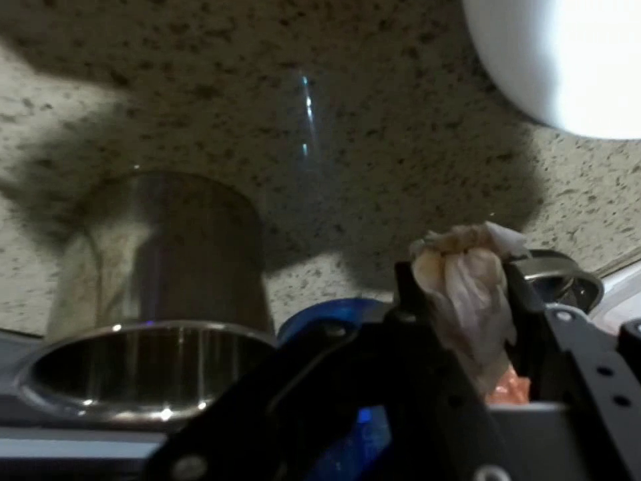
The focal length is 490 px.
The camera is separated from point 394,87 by 7.8 inches.
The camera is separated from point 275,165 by 8.9 inches.
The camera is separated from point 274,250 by 11.1 inches.
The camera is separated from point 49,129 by 7.8 inches.
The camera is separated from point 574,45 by 6.8 inches.
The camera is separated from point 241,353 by 10.2 inches.
